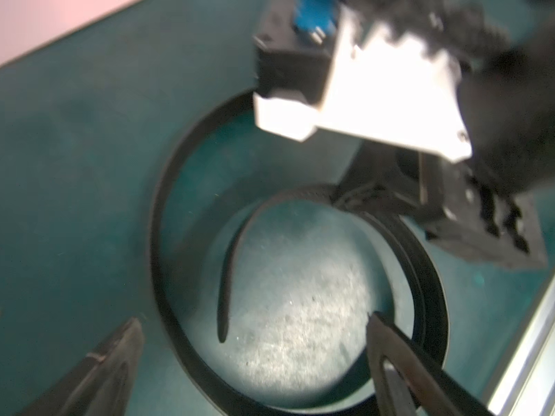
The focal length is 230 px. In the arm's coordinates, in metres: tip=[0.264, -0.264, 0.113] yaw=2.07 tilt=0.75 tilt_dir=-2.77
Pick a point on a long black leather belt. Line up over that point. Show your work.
Long black leather belt: at (430, 311)
Spot straight below the gripper: (231, 304)
Offset right in the image: about 0.161 m
Offset up in the image: about -0.005 m
Image right, in the arm's axes = (cos(yaw), sin(yaw)) = (cos(2.07), sin(2.07)) = (-0.479, 0.878)
Image up, in the arm's axes = (-sin(yaw), cos(yaw)) = (-0.878, -0.479)
Move = offset right * image right + offset up * image up = 0.161 * (-0.479, 0.878) + (-0.005) * (-0.878, -0.479) = (-0.073, 0.144) m
New position = tip + move = (0.264, -0.264) + (-0.073, 0.144) = (0.191, -0.120) m
Length of the move = sqrt((-0.073)^2 + 0.144^2) = 0.161 m
Lined up before the move (within 0.02 m)? 0.161 >= 0.02, so no
